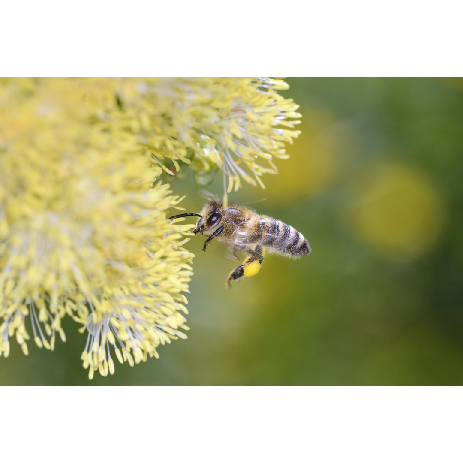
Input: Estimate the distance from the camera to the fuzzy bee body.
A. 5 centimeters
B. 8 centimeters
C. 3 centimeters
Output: B
